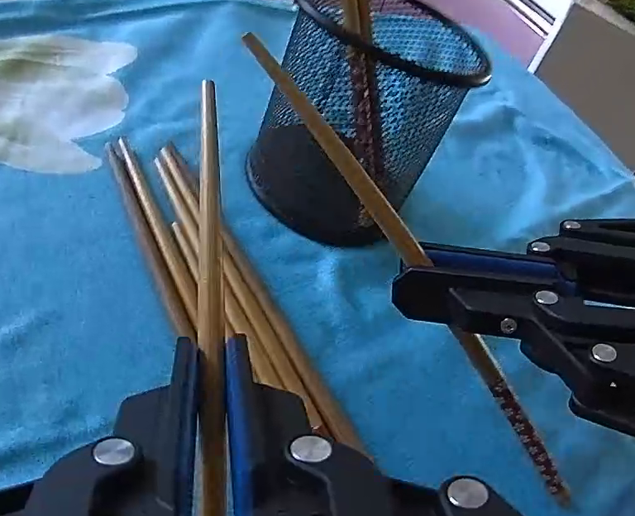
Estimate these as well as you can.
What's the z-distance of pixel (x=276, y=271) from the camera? The depth is 21.4 cm.
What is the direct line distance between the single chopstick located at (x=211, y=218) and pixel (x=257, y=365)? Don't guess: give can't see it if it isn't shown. Around 5.5 cm.
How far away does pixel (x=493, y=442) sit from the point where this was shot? 19.8 cm, roughly.
